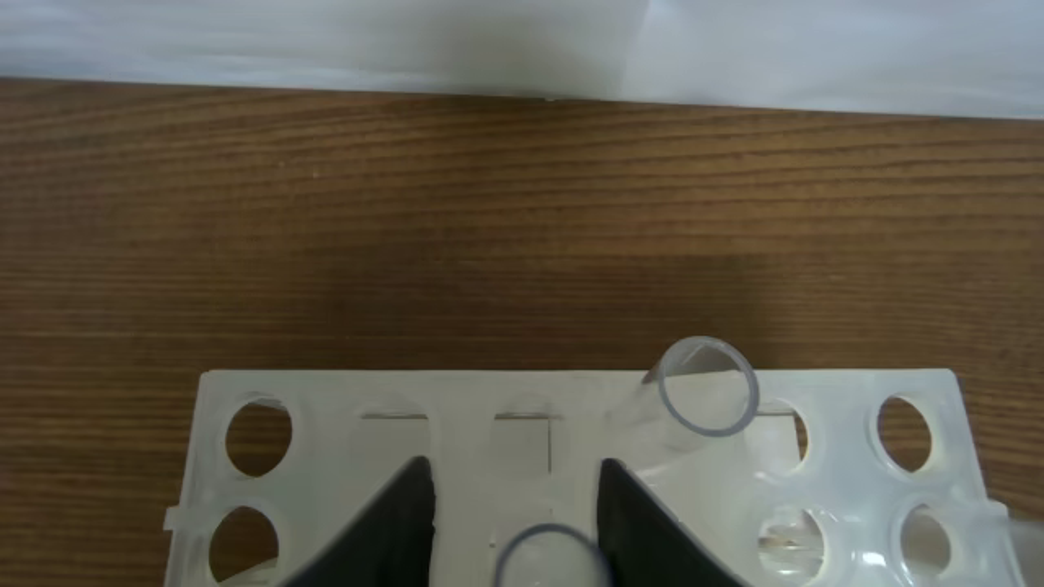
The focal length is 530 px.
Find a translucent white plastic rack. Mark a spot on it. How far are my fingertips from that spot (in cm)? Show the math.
Where the fingertips would meet: at (512, 490), depth ≈ 9.7 cm
Translucent white plastic rack: at (327, 406), depth ≈ 12.3 cm
Forward = object depth - fingertip depth = 12.3 - 9.7 = 2.6 cm
Right of the fingertips ≈ -4.3 cm
Down from the fingertips ≈ -1.0 cm
Straight-line distance = √(forward² + right² + down²) = √(2.6² + (-4.3)² + (-1.0)²) = 5.1 cm
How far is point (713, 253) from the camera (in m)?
0.23
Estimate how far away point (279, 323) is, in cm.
22.0
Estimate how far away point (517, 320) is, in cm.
22.2
